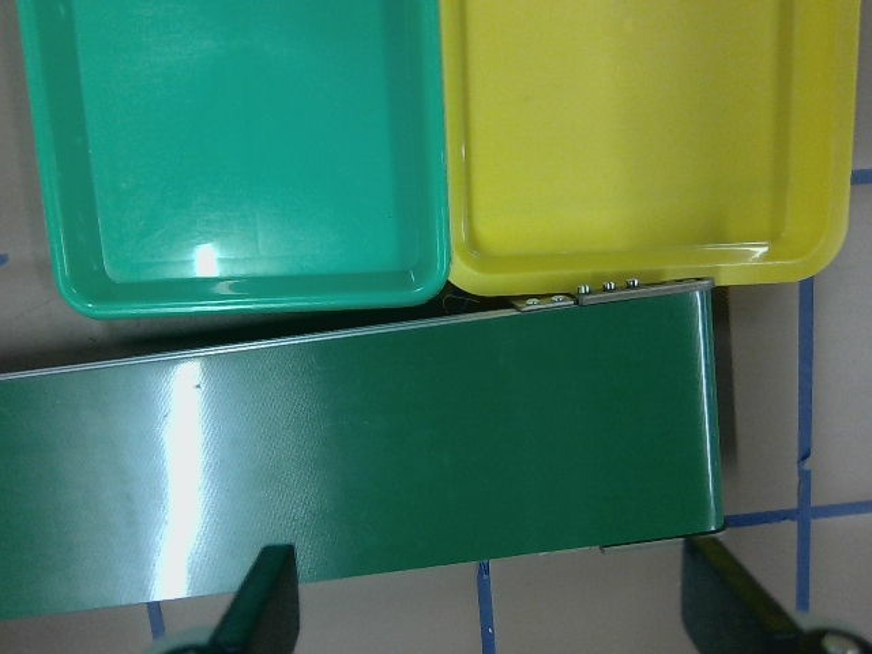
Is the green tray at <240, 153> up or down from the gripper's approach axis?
up

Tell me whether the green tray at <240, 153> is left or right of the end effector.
left

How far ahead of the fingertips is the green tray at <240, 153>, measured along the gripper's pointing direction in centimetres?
26.6

